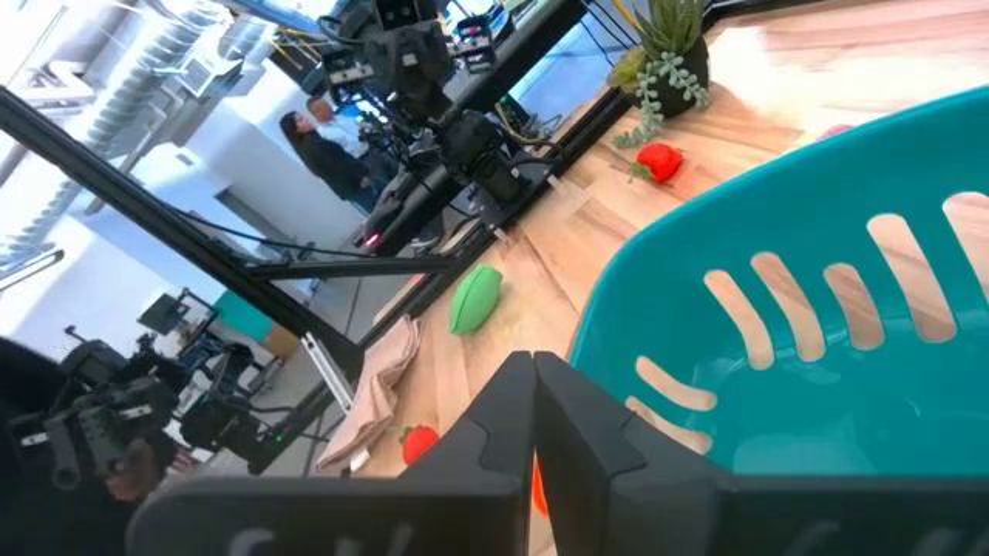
> Should the TCP slide left or right to align with the basket near (850, 410)?
right
> Which one, up or down in the camera frame, makes the tool point straight at the basket near (850, 410)?
down
> From the tips of the fingers, how far forward along the approach axis is the basket near (850, 410) (cm)? No need to be exact. Leave out the unit.
9
